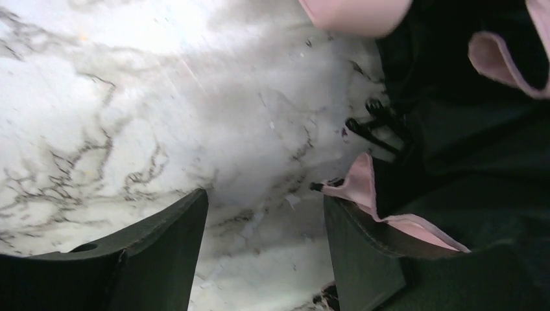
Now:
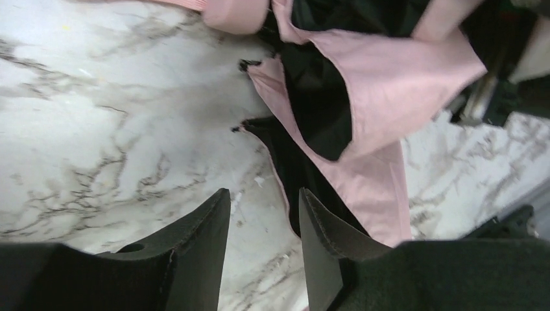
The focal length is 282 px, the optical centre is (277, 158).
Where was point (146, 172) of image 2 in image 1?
[137, 166]
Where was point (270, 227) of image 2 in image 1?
[300, 264]
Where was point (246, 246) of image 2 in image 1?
[262, 282]
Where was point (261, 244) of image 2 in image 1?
[285, 285]
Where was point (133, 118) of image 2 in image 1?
[123, 93]
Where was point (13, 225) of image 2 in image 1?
out of view
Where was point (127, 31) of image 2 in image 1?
out of view
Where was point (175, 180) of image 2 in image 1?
[172, 181]
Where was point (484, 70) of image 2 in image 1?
out of view
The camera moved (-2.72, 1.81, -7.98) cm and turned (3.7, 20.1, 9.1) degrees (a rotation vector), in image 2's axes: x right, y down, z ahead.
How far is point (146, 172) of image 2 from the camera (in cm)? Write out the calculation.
Same point in image 1: (137, 166)
Lens distortion: small
Corrected for the turn = (137, 166) rotated by (-3.7, -20.1, -9.1) degrees = (-15, 228)
Shift in x = -15 - 146 = -161 px
Pixels from centre = -15 - 277 = -292 px
Depth = (focal length * move right - pixels from centre * move ahead) / shift = (282 * (-2.72) - (-292) * (-7.98)) / (-161) = (-767.04 - 2330.16) / (-161) = -3097.2 / (-161) = 19.2 cm
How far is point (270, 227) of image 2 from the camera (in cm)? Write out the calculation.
Same point in image 1: (300, 264)
Lens distortion: small
Corrected for the turn = (300, 264) rotated by (-3.7, -20.1, -9.1) degrees = (218, 291)
Shift in y = 291 - 227 = 64 px
Pixels from centre = 291 - 158 = 133 px
Depth = (focal length * move down - pixels from centre * move ahead) / shift = (282 * 1.81 - 133 * (-7.98)) / 64 = (510.42 - (-1061.34)) / 64 = 1571.76 / 64 = 24.6 cm
